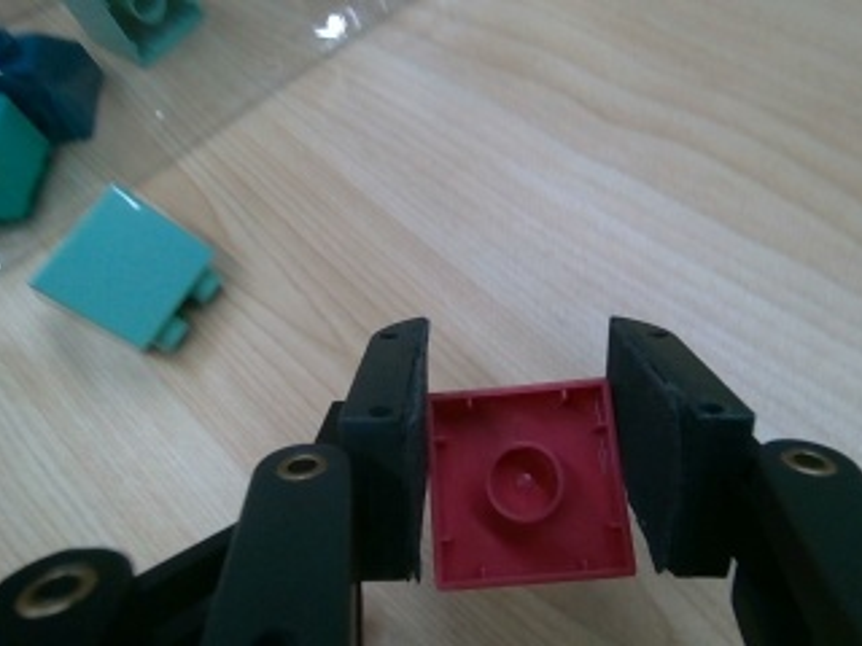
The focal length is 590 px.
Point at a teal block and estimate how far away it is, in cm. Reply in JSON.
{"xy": [125, 273], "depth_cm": 14.4}
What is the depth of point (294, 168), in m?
0.18
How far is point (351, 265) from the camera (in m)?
0.17
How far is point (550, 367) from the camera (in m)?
0.15
